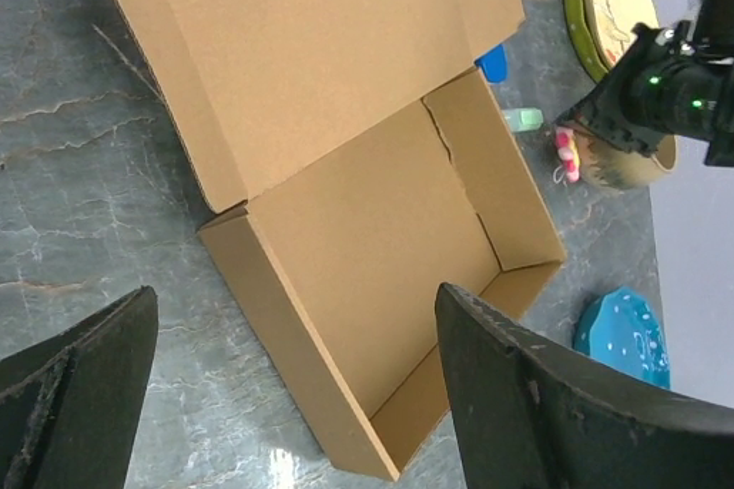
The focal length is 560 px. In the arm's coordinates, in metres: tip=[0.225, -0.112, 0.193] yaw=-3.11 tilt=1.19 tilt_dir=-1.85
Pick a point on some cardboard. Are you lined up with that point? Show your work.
Cardboard: pixel (304, 23)
Spot straight below the gripper: (90, 321)
Error right in the picture: about 0.086 m
Error up in the picture: about 0.166 m
Picture right, in the arm's axes = (cos(yaw), sin(yaw)) = (cos(-3.11), sin(-3.11)) = (-1.000, -0.032)
Picture up, in the arm's axes = (-sin(yaw), cos(yaw)) = (0.032, -1.000)
Move = error right * picture right + error up * picture up = 0.086 * (-1.000, -0.032) + 0.166 * (0.032, -1.000) = (-0.081, -0.169) m
Target = tip + move = (0.225, -0.112) + (-0.081, -0.169) = (0.144, -0.281) m
Distance to move = sqrt((-0.081)^2 + (-0.169)^2) = 0.187 m
Lined up (within 0.02 m)? 0.187 >= 0.02, so no
